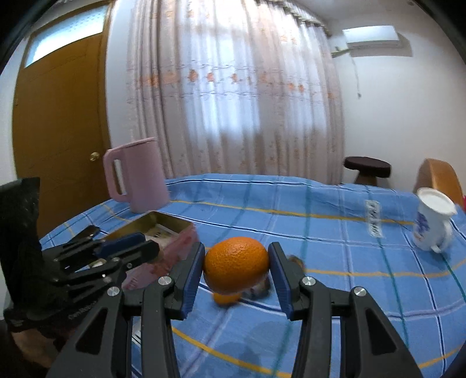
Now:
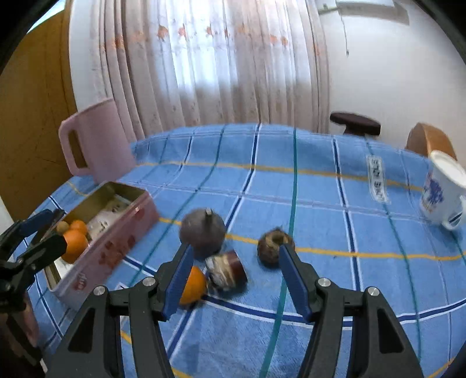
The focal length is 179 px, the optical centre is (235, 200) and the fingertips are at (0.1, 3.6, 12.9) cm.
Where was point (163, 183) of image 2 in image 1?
[200, 219]
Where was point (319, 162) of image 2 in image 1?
[326, 208]
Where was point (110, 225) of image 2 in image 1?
[164, 246]
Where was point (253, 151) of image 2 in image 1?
[274, 199]
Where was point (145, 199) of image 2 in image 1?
[192, 229]
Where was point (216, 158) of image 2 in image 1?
[244, 202]
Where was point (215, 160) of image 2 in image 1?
[243, 204]
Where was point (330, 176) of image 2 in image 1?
[334, 219]
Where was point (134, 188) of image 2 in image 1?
[179, 219]
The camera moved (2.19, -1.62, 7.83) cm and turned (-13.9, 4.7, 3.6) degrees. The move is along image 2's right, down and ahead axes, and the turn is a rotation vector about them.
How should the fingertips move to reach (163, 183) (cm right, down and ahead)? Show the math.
In image 1: (200, 219)
Lens distortion: too large to triangulate
Depth ≈ 33.0 cm
Right of the camera ≈ -13.9 cm
Down from the camera ≈ -3.3 cm
Offset = (right, down, depth) - fingertips = (-13.9, -3.3, 33.0) - (0.1, 3.6, 12.9) = (-14.0, -6.9, 20.1) cm
Is that point where the fingertips would close? no
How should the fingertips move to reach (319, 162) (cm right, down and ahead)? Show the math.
In image 1: (326, 208)
Lens distortion: too large to triangulate
Depth ≈ 28.2 cm
Right of the camera ≈ 14.6 cm
Down from the camera ≈ -6.5 cm
Offset = (right, down, depth) - fingertips = (14.6, -6.5, 28.2) - (0.1, 3.6, 12.9) = (14.5, -10.1, 15.3) cm
Is that point where the fingertips would close? no
